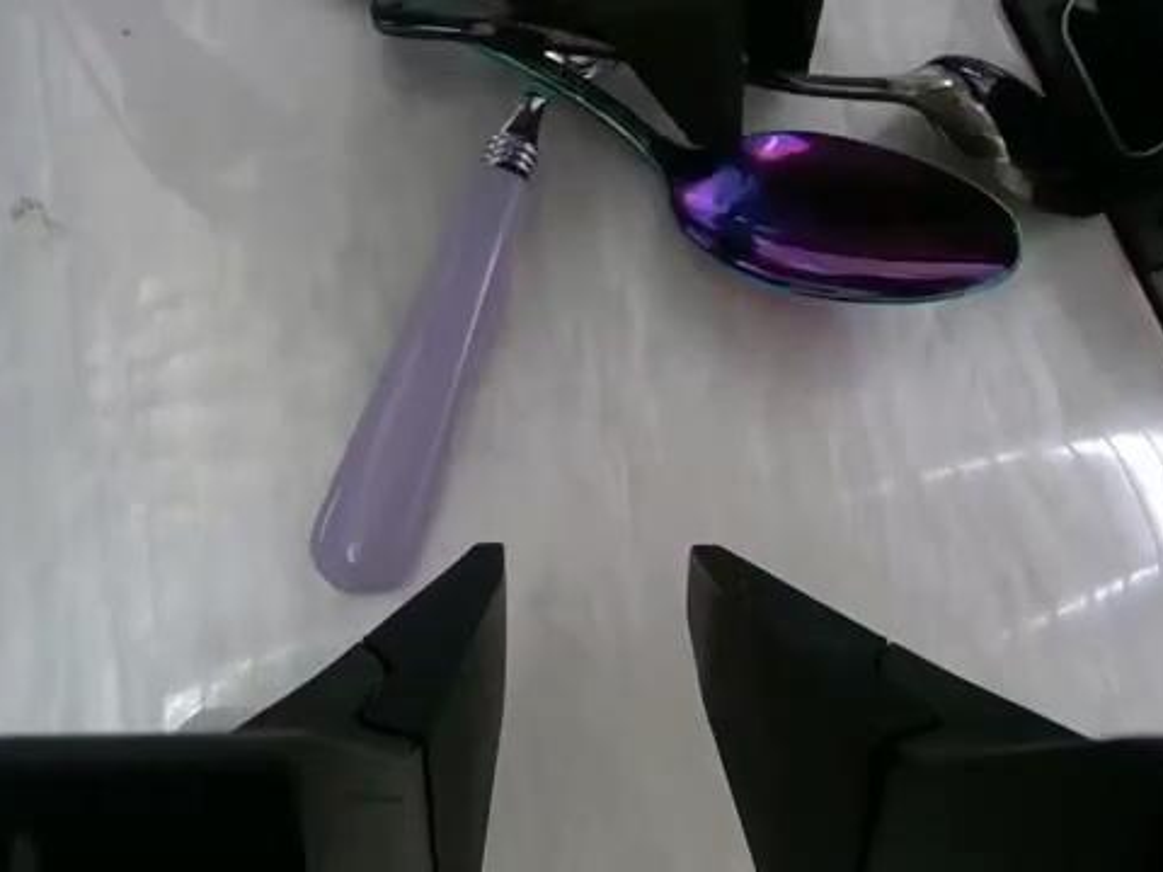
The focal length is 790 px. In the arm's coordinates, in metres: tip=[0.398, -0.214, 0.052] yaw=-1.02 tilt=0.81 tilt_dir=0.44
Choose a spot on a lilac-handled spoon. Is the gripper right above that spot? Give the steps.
Lilac-handled spoon: at (381, 500)
Where the gripper would land: (553, 647)
Offset right in the image ~ -0.034 m
Offset up in the image ~ 0.025 m
Image right, in the arm's axes = (cos(yaw), sin(yaw)) = (cos(-1.02), sin(-1.02)) = (0.523, -0.852)
Image up, in the arm's axes = (-sin(yaw), cos(yaw)) = (0.852, 0.523)
Move = offset right * image right + offset up * image up = -0.034 * (0.523, -0.852) + 0.025 * (0.852, 0.523) = (0.004, 0.042) m
New position = tip + move = (0.398, -0.214) + (0.004, 0.042) = (0.402, -0.172) m
Distance to move = sqrt(0.004**2 + 0.042**2) = 0.042 m
Lined up (within 0.02 m)? 0.042 >= 0.02, so no
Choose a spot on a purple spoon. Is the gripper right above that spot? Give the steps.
Purple spoon: at (839, 219)
Where the gripper would land: (553, 647)
Offset right in the image ~ 0.052 m
Offset up in the image ~ 0.076 m
Image right, in the arm's axes = (cos(yaw), sin(yaw)) = (cos(-1.02), sin(-1.02)) = (0.523, -0.852)
Image up, in the arm's axes = (-sin(yaw), cos(yaw)) = (0.852, 0.523)
Move = offset right * image right + offset up * image up = 0.052 * (0.523, -0.852) + 0.076 * (0.852, 0.523) = (0.092, -0.005) m
New position = tip + move = (0.398, -0.214) + (0.092, -0.005) = (0.490, -0.219) m
Distance to move = sqrt(0.092**2 + (-0.005)**2) = 0.092 m
Lined up (within 0.02 m)? 0.092 >= 0.02, so no
